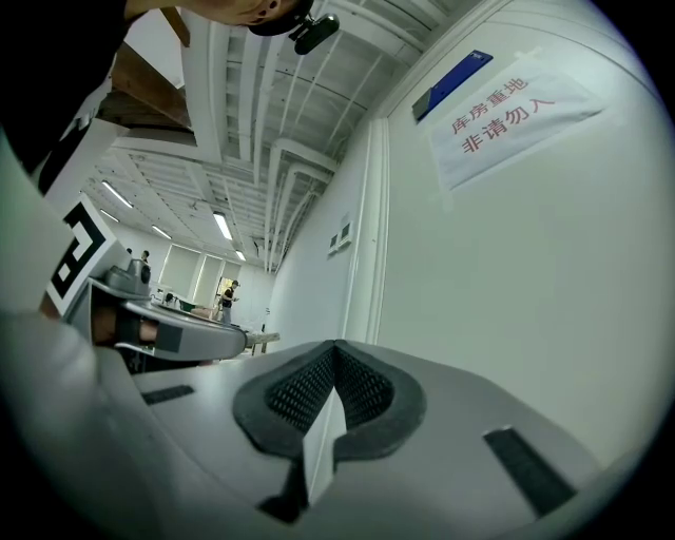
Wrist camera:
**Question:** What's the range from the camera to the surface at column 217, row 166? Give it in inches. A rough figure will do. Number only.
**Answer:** 54

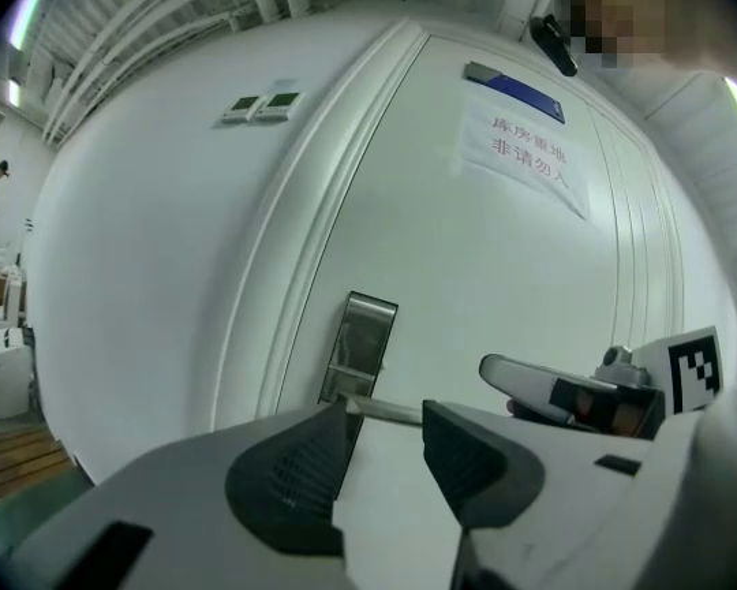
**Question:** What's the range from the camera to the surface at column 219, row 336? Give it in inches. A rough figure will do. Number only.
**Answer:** 10

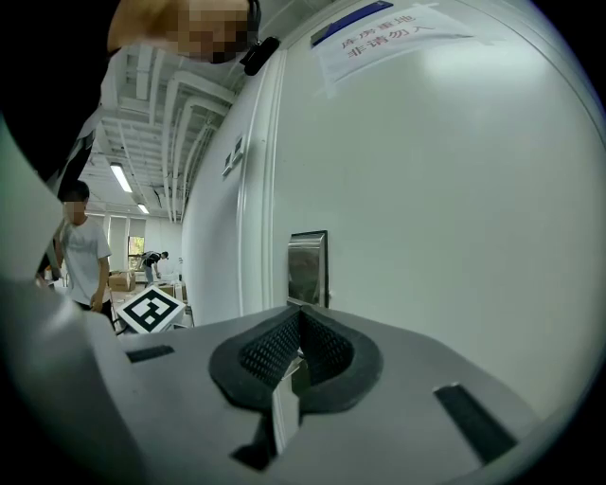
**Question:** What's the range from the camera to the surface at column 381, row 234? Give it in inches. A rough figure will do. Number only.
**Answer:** 6

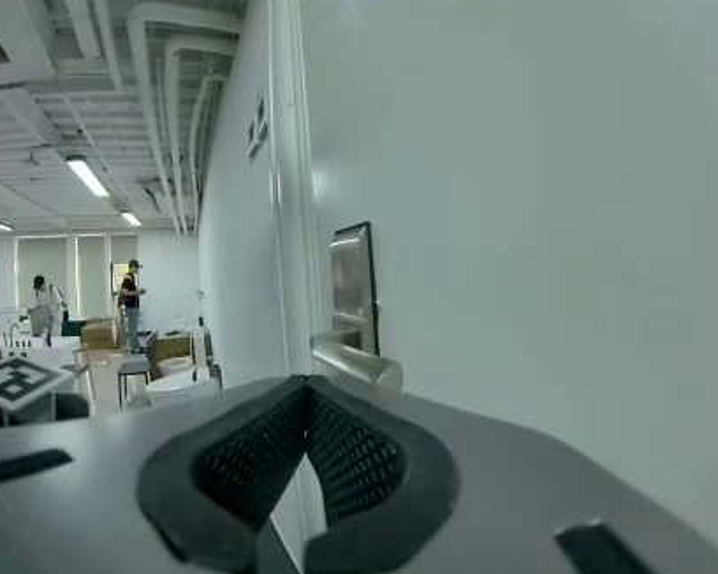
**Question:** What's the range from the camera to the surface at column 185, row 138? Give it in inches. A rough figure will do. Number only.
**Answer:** 72

